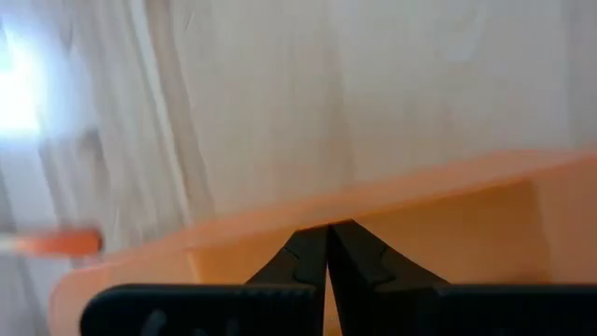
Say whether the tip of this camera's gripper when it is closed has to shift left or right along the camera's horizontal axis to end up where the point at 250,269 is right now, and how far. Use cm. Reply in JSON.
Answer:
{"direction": "left", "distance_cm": 3.6}

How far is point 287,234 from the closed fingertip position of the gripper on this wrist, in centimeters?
4.2

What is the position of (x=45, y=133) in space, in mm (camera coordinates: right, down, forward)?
(-141, -21, 165)

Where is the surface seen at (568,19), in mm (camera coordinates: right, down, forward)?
(98, -55, 110)

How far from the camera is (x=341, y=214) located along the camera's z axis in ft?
0.46

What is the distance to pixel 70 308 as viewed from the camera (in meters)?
0.18

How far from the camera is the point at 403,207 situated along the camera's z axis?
0.14 metres

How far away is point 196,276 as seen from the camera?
0.16 m

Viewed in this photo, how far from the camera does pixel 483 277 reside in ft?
0.43

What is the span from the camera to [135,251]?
0.17 m

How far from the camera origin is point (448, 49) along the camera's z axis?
119 millimetres

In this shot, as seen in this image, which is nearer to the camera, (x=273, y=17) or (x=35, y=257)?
(x=273, y=17)

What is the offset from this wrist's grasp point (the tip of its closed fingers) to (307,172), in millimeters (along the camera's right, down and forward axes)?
(-7, -18, 29)

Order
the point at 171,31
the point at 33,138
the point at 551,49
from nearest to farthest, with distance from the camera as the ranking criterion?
the point at 551,49 → the point at 171,31 → the point at 33,138

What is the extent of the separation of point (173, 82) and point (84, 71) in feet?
0.17

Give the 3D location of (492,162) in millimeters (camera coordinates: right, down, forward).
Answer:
(78, -3, 122)

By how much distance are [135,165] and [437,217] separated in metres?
0.15

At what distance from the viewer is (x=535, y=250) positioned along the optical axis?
4.92 inches

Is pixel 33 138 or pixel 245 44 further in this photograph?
pixel 33 138

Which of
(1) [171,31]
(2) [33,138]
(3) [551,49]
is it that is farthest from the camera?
(2) [33,138]

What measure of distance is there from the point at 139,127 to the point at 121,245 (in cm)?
6.7

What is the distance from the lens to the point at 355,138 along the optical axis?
5.19 inches

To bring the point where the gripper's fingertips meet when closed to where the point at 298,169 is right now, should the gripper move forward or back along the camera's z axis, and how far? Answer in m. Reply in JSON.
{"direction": "forward", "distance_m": 0.029}

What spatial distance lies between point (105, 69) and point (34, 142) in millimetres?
64

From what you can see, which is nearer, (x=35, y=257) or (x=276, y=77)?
(x=276, y=77)

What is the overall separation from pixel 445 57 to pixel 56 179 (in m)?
0.21

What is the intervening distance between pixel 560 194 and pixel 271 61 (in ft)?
0.43
